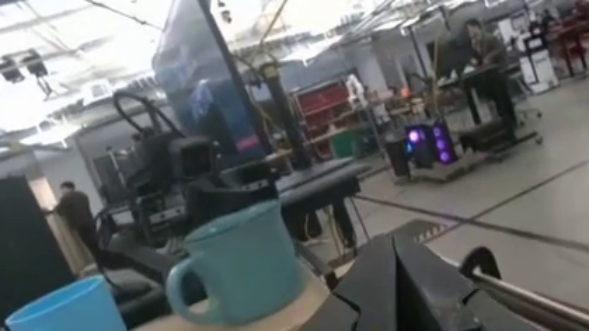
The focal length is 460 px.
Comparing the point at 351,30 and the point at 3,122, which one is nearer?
the point at 3,122

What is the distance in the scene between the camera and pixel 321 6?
508.9 cm

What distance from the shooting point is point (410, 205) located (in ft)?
13.714

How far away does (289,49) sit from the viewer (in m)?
5.136

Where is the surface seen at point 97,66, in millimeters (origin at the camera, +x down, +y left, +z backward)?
(-940, 1857, -4538)

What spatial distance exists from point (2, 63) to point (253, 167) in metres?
4.664

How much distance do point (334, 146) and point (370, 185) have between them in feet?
2.163

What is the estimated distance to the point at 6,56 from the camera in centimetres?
440.2

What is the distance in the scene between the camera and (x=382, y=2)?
5.193 meters

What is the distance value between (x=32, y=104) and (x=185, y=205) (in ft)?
15.120

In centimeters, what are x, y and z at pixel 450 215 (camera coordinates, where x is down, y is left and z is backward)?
(39.8, -125.2, -351.5)

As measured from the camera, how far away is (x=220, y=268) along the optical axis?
0.423m

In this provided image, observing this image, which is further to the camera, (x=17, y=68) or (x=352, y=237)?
(x=17, y=68)

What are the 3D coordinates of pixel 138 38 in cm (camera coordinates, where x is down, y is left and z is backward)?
(-121.1, 147.6, -452.0)

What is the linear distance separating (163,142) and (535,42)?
5.833m

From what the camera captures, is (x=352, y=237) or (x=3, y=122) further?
(x=3, y=122)

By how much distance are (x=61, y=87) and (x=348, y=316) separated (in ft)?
16.516

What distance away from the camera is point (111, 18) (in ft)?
14.679

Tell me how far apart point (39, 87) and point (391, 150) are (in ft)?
11.848

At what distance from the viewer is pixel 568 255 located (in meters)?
2.248

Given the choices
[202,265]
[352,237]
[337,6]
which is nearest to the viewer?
[202,265]

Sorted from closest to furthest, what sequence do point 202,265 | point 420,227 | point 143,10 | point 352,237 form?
1. point 202,265
2. point 352,237
3. point 420,227
4. point 143,10

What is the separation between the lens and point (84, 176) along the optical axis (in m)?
4.655
